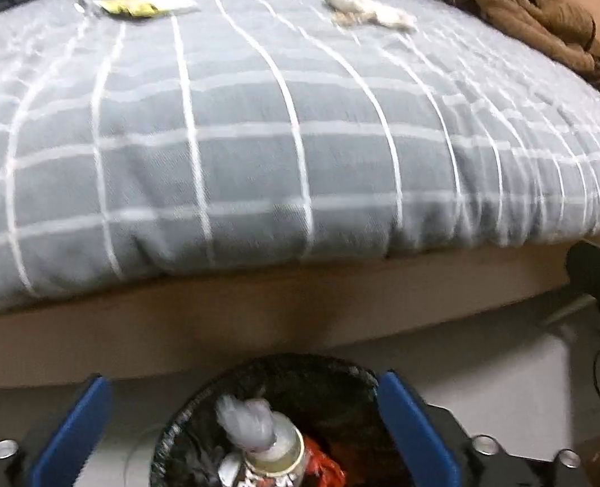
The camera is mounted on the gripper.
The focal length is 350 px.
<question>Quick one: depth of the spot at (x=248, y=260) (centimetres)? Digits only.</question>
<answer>17.3</answer>
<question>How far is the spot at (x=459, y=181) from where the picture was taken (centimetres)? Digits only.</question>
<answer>19.3</answer>
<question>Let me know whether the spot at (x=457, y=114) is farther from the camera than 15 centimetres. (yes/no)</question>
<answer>Yes</answer>
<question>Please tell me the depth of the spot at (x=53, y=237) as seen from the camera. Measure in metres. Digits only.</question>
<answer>0.129</answer>
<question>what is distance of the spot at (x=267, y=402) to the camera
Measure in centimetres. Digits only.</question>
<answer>38.6</answer>
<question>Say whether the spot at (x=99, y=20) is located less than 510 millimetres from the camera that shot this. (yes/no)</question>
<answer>Yes</answer>
